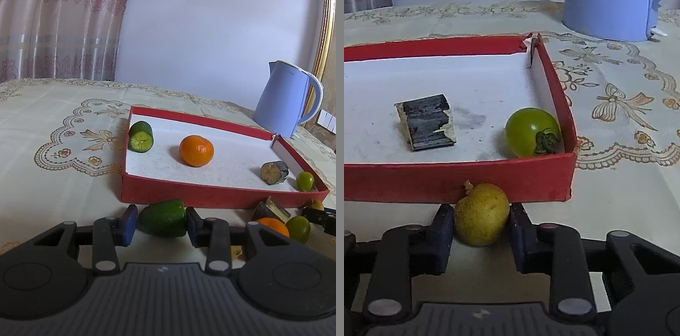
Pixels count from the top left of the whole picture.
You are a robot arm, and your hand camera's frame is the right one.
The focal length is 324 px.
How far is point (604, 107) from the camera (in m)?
0.265
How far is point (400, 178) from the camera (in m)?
0.166
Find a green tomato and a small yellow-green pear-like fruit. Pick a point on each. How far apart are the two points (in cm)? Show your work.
Green tomato: pixel (533, 133), depth ≈ 19.2 cm
Small yellow-green pear-like fruit: pixel (482, 215), depth ≈ 13.7 cm
Difference in the image plane ≈ 4.7 cm
Depth difference = 19.2 - 13.7 = 5.5 cm
Total distance = sqrt(difference in the image plane^2 + depth difference^2) = sqrt(4.7^2 + 5.5^2) = 7.2 cm
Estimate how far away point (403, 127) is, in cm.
22.1
